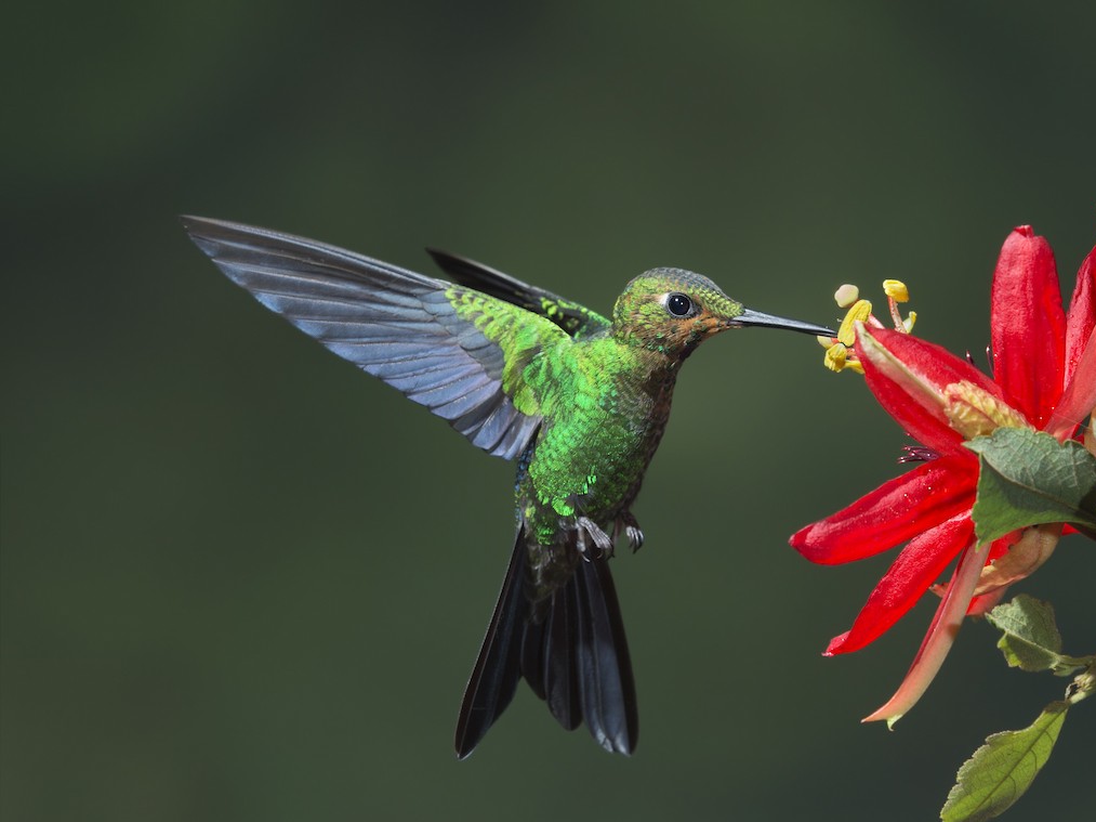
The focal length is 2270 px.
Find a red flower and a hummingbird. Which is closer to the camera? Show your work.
Red flower: at (976, 407), depth: about 37.8 cm
Hummingbird: at (525, 418), depth: about 51.1 cm
Depths: 37.8 < 51.1
Closer: red flower
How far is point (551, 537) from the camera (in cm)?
52.3
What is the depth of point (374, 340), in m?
0.494
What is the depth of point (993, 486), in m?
0.349
